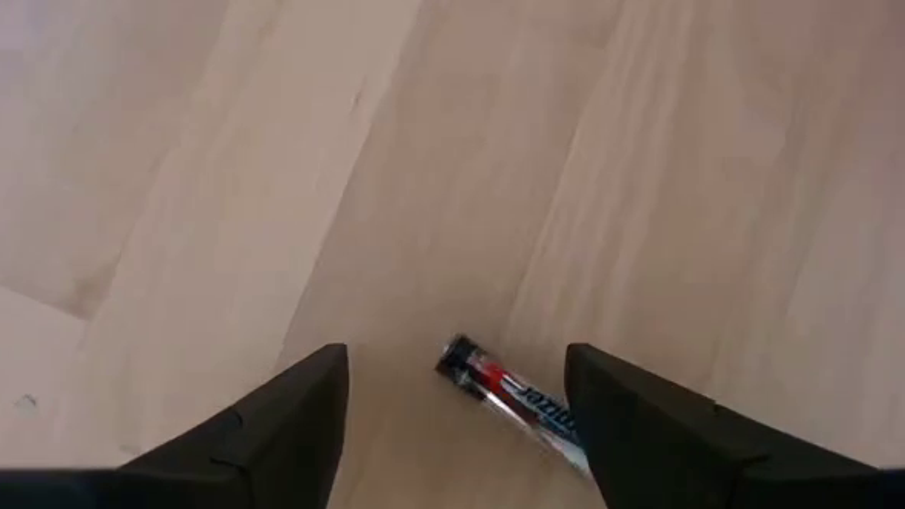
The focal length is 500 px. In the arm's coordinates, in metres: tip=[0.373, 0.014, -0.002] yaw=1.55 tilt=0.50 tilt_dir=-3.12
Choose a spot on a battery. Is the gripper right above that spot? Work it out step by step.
Battery: at (517, 403)
Where the gripper would land: (464, 368)
Error right in the image ≈ 0.012 m
Error up in the image ≈ -0.009 m
Image right, in the arm's axes = (cos(yaw), sin(yaw)) = (cos(1.55), sin(1.55)) = (0.021, 1.000)
Image up, in the arm's axes = (-sin(yaw), cos(yaw)) = (-1.000, 0.021)
Move = error right × image right + error up × image up = 0.012 × (0.021, 1.000) + (-0.009) × (-1.000, 0.021) = (0.009, 0.012) m
New position = tip + move = (0.373, 0.014) + (0.009, 0.012) = (0.382, 0.026) m
Length of the move = √(0.009² + 0.012²) = 0.015 m
Lined up (within 0.02 m)? 0.015 < 0.02, so yes
